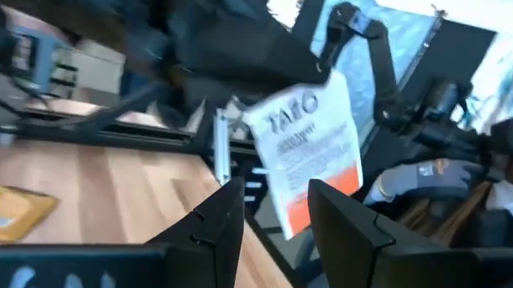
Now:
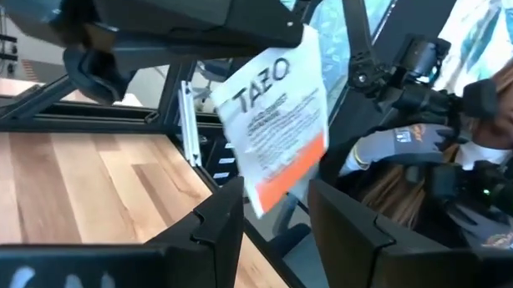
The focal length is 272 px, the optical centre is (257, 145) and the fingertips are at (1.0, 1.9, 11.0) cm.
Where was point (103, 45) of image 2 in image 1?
[180, 82]
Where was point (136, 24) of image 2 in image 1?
[207, 66]
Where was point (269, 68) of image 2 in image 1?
[298, 100]
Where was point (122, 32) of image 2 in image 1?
[194, 73]
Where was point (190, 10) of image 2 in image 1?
[237, 58]
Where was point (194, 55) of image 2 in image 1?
[239, 89]
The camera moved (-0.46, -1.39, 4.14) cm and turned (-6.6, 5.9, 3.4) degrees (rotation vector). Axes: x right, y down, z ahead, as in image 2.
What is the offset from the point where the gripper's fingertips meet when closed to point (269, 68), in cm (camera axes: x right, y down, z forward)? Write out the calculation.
Same point in image 1: (298, 100)
Lens distortion: small
Corrected for the turn = (298, 100) rotated by (6.6, -5.9, -3.4) degrees = (267, 66)
Disparity in x = 267 − 269 = -2 px, too small to triangulate
Depth by eye ≈ 10.7 cm
Right of the camera = (x − centre x) × depth ÷ focal length = (269 − 257) × 10.7 ÷ 272 = 0.5 cm
Down from the camera = (y − centre y) × depth ÷ focal length = (68 − 145) × 10.7 ÷ 272 = -3.0 cm
From the fingertips = (right, down, depth) − fingertips = (0.5, -3.0, 10.7) − (1.0, 1.9, 11.0) = (-0.5, -4.9, -0.3) cm
Between the fingers? no
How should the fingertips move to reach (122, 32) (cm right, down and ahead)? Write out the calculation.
Same point in image 1: (194, 73)
Lens distortion: small
Corrected for the turn = (194, 73) rotated by (6.6, -5.9, -3.4) degrees = (155, 40)
Disparity in x = 155 − 122 = 33 px
Pixels from centre = 155 − 257 = -102 px
Depth = (focal length × move right − pixels from centre × move ahead) ÷ disparity = (272 × (-0.46) − (-102) × 4.14) ÷ 33 = (-125.12 − (-422.28)) ÷ 33 = 297.16 ÷ 33 = 9.0 cm
Right of the camera = (x − centre x) × depth ÷ focal length = (122 − 257) × 9.0 ÷ 272 = -4.5 cm
Down from the camera = (y − centre y) × depth ÷ focal length = (32 − 145) × 9.0 ÷ 272 = -3.7 cm
From the fingertips = (right, down, depth) − fingertips = (-4.5, -3.7, 9.0) − (1.0, 1.9, 11.0) = (-5.5, -5.6, -2.0) cm
Between the fingers? no
